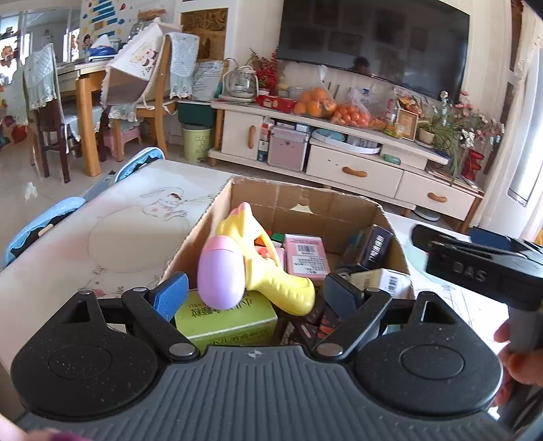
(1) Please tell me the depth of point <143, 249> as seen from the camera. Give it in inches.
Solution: Roughly 14.5 inches from the viewpoint.
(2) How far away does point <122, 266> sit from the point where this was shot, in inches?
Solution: About 13.2 inches from the camera.
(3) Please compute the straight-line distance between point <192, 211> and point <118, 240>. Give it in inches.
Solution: Somewhere around 5.9 inches.
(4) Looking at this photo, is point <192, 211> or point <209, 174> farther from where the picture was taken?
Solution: point <209, 174>
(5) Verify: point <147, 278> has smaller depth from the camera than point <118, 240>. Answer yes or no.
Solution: Yes.
